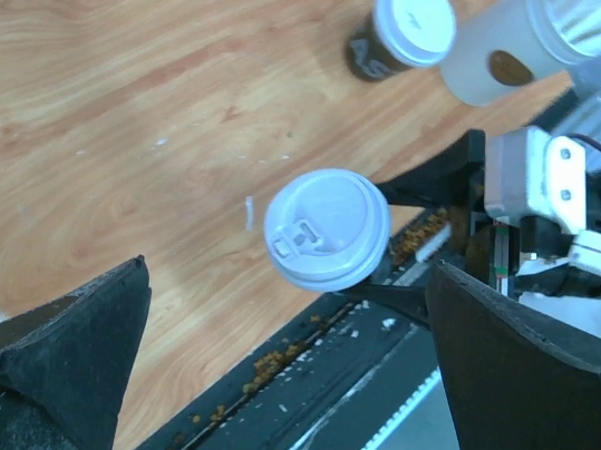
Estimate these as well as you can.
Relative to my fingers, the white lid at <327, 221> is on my right.
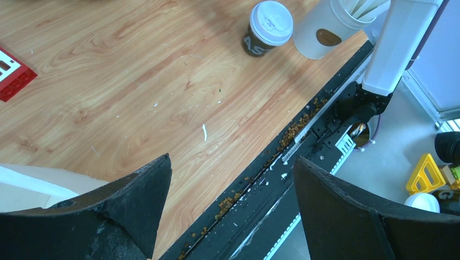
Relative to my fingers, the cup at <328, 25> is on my right.
